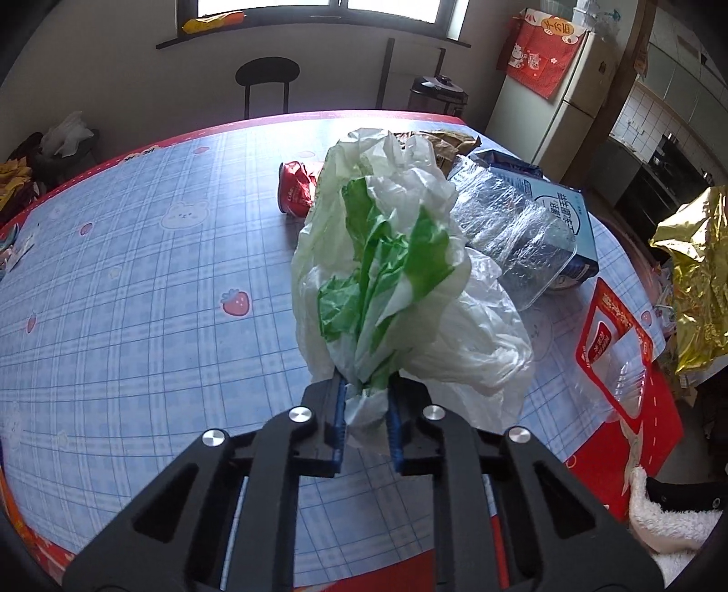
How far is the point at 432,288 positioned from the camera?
0.293 ft

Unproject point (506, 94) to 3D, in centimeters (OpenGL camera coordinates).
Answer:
(88.6, 124.3, -125.8)

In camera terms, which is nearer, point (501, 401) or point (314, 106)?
point (501, 401)

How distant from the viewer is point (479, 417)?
4.30 inches

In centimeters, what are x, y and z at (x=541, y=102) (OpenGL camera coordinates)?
(100.8, 108.4, -107.5)

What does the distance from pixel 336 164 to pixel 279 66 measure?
3.420ft

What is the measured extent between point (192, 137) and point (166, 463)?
1.667 ft

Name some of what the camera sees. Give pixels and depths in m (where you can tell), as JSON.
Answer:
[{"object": "blue checked table", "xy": [136, 296], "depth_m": 0.208}, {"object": "clear plastic tray", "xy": [513, 237]}, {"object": "stool", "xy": [268, 78], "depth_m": 0.781}, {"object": "red wrapper", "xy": [295, 187], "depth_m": 0.246}]

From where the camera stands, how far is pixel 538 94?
3.498 feet

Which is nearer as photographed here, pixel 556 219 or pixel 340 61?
pixel 556 219

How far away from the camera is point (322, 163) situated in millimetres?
354

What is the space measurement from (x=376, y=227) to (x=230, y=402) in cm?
16.7

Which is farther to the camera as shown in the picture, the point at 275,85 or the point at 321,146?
the point at 275,85

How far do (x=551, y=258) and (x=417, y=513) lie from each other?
0.238 meters

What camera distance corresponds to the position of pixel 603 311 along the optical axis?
0.700 feet

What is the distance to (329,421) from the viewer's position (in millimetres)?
76

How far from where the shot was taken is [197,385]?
179mm

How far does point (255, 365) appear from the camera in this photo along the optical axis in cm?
19.7
